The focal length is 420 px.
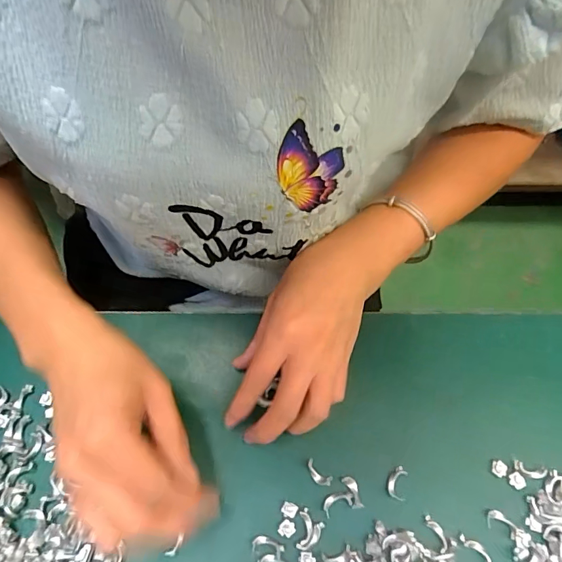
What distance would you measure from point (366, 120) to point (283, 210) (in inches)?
2.60

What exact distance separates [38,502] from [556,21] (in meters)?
0.41

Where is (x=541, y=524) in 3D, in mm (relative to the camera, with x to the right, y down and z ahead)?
(158, 148, 253)

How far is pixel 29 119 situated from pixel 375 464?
283 millimetres

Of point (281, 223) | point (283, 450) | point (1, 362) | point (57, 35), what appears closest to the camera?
point (57, 35)

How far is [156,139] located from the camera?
21.0 cm

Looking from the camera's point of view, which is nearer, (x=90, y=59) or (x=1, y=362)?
(x=90, y=59)

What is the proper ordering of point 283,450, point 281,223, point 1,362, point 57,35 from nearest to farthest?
point 57,35, point 281,223, point 283,450, point 1,362

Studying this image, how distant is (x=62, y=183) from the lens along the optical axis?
0.24 m

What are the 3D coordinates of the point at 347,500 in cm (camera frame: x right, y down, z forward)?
(4.2, 13.9, 26.4)

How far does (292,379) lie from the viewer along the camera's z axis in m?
0.26

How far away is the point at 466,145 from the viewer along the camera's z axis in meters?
0.32

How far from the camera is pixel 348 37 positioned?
18.8cm

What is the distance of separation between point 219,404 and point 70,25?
23.6 cm

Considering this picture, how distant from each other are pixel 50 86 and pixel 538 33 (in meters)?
0.25

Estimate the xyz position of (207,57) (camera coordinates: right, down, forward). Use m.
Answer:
(-0.034, -0.102, 0.190)

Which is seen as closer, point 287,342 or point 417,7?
point 417,7

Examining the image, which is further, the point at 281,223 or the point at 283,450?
the point at 283,450

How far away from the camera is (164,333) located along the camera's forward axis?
32.0 centimetres

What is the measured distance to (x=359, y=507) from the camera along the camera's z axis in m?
0.26

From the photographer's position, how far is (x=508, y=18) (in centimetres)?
22.1

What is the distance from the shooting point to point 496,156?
1.044 feet

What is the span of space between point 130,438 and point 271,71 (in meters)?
0.19
